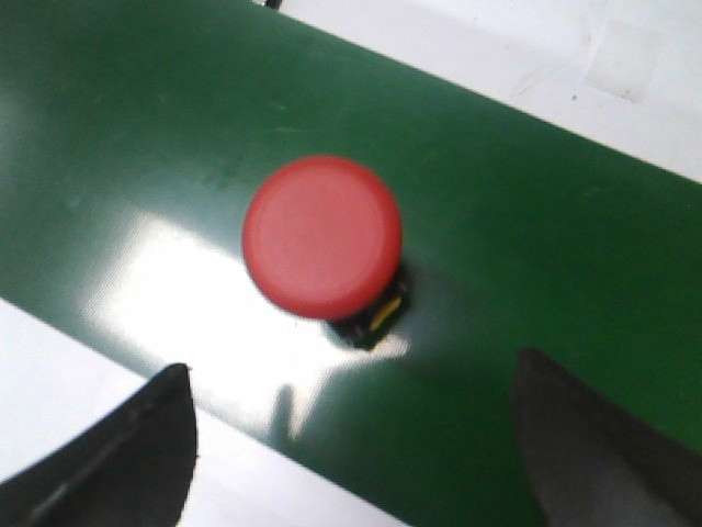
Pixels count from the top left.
(1) Of pixel column 384, row 228 and pixel column 218, row 402, is the latter farther from the camera? Return a boolean.
Solution: true
(2) the depth at pixel column 102, row 157 in millimetres? Reply in plain English.
Solution: Pixel column 102, row 157 sits about 212 mm away.
(3) Find the distance between pixel column 608, row 168 and the camera. (Unit: millimetres) Reply in plain English.
Solution: Somewhere near 195 mm.
(4) From this vantage point, how far off is pixel column 235, row 412 in millimetres? Reply in plain English.
Solution: It's about 188 mm away.
(5) Next, the distance between pixel column 218, row 402 and pixel column 661, row 125. (Unit: millimetres) Reply in plain English.
Solution: The distance is about 244 mm.
